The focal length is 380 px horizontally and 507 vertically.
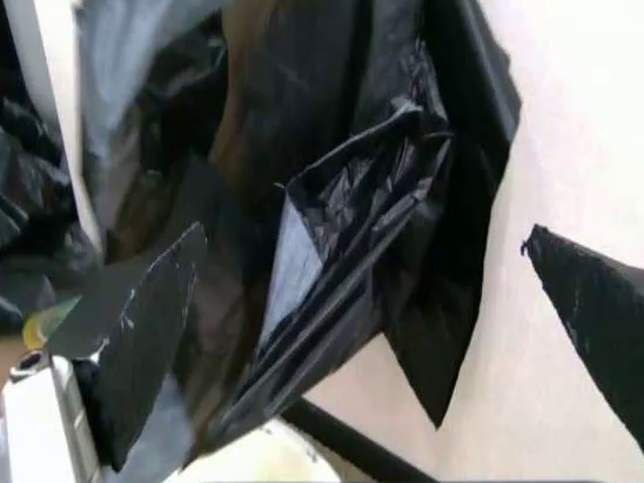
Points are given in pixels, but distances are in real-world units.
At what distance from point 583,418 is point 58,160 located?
103.2 cm

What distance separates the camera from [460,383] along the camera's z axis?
1.536 feet

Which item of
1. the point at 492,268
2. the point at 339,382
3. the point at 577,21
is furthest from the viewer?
the point at 339,382

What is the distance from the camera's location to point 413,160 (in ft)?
1.013

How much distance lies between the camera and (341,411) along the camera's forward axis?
60.0 centimetres

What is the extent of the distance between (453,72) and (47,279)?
0.742m

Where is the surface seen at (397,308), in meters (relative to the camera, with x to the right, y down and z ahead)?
(0.077, 0.051, 0.388)

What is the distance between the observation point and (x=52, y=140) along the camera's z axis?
88.1cm

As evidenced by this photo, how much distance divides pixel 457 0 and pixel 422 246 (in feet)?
0.512

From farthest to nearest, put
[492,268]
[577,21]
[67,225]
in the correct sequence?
[67,225], [492,268], [577,21]

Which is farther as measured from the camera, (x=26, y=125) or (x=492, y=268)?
(x=26, y=125)

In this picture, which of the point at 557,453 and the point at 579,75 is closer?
the point at 579,75

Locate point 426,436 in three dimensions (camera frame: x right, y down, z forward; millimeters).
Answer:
(144, 201, 528)

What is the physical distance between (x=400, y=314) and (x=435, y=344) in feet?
0.137

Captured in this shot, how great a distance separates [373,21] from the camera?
0.302m

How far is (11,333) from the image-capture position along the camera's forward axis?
662mm

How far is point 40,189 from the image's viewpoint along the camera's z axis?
78.2cm

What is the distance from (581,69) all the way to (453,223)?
0.141 meters

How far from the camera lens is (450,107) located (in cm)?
30.6

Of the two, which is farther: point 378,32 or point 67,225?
point 67,225

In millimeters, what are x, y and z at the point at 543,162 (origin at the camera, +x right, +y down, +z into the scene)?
(205, -55, 347)

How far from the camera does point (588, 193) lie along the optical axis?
337mm

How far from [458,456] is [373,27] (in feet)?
1.388
